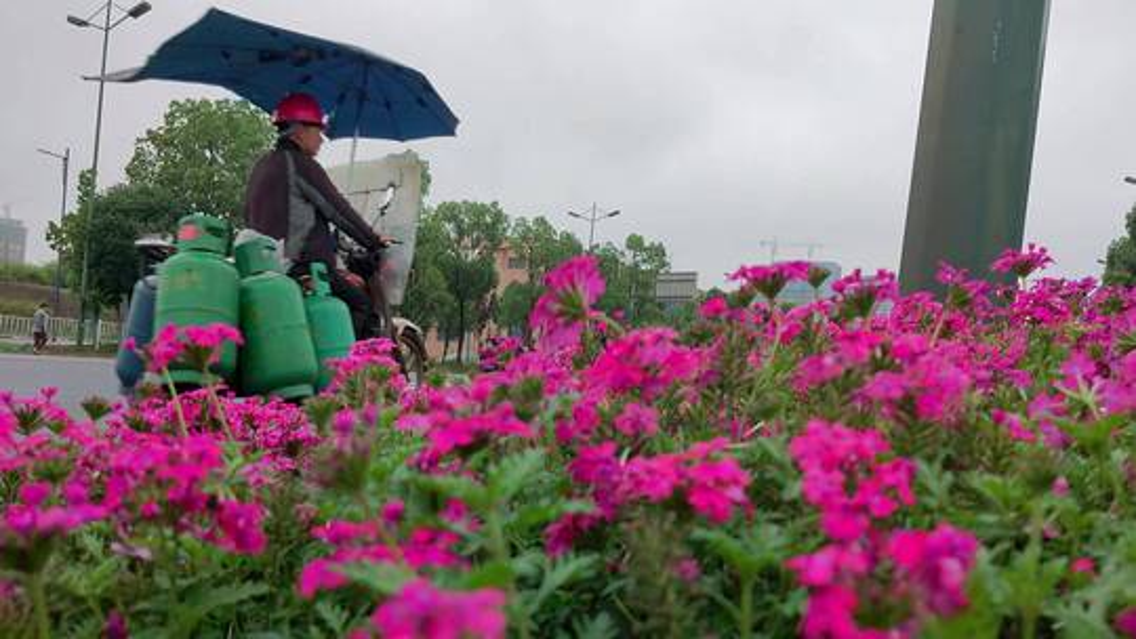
Give me the longest visible dimension of the green gas cylinder @ <198, 289>. (in meters) No need to be exact.

0.6

Could you tell me the width of the green gas cylinder @ <198, 289>? (in meters) No need to be exact.

0.3

distance from camera to the green gas cylinder @ <198, 289>? (in meters) No need to be exact.

4.3

